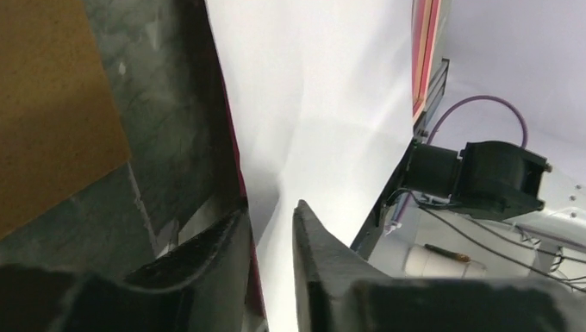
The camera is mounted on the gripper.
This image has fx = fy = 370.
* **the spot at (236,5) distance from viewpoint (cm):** 13.3
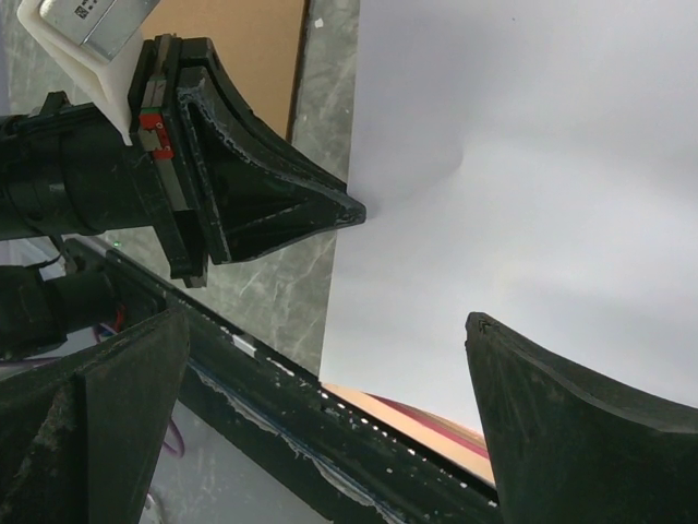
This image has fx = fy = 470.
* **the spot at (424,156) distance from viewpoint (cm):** 28.6
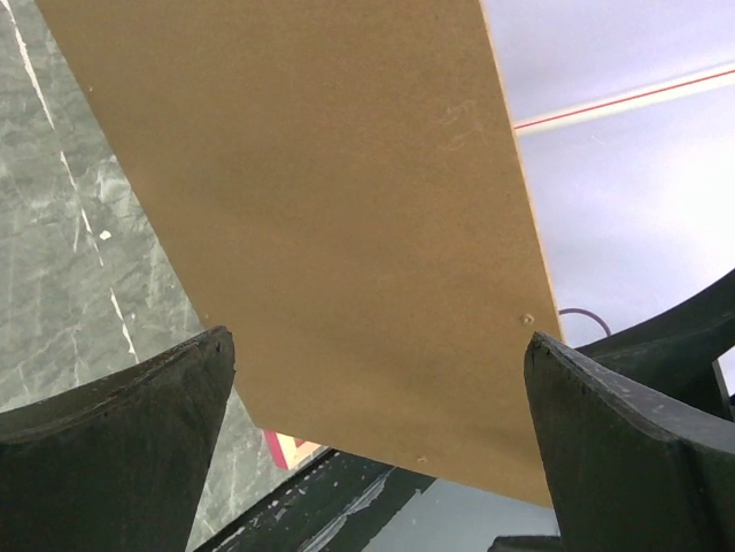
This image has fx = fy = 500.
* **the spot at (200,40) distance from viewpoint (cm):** 26.2
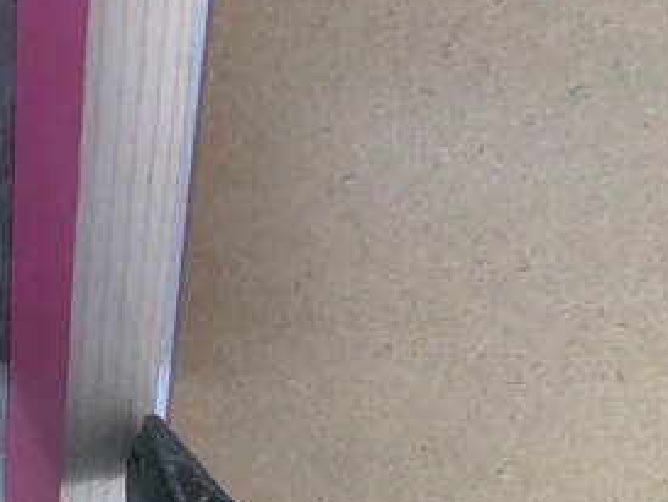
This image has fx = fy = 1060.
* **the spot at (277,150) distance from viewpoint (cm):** 16.7
